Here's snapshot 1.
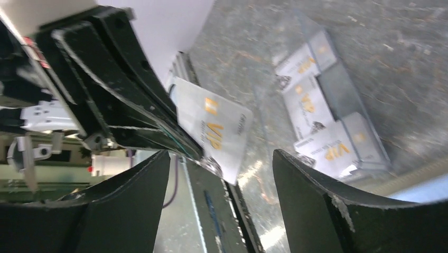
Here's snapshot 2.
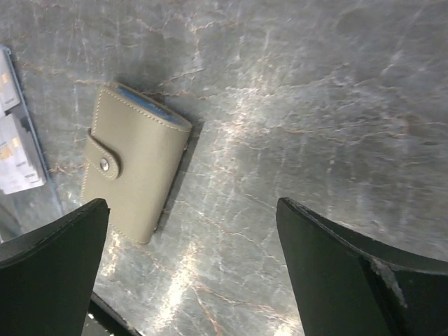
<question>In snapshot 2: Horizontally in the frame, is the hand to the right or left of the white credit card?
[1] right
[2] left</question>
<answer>1</answer>
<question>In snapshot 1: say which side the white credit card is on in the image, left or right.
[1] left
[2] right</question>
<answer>2</answer>
